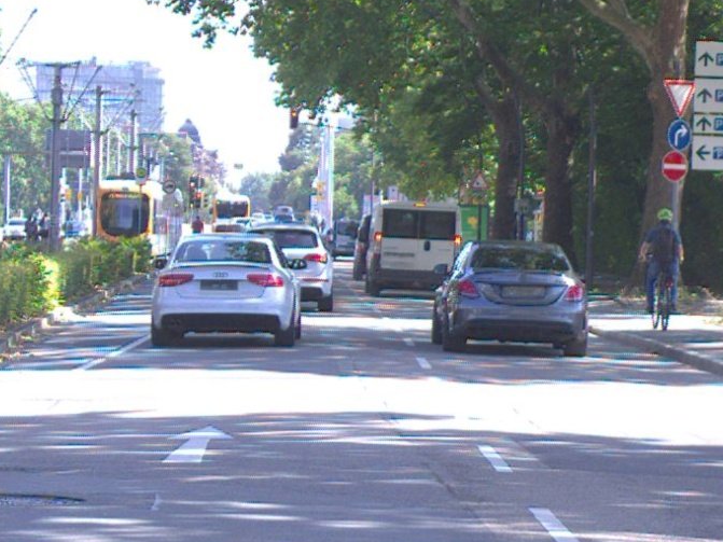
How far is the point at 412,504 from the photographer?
18.9 meters

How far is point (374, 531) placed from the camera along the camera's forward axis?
1703cm

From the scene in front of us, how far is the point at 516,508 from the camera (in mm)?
18692

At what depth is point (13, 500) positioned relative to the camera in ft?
59.7

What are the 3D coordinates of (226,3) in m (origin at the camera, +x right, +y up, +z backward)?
(-2.85, 5.63, -78.42)

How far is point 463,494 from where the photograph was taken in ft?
63.6

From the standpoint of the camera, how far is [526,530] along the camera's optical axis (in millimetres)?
17581

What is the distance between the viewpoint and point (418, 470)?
2146cm

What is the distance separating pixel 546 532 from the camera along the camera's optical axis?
17.4 metres

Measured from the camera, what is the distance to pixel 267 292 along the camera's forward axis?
44.9 meters
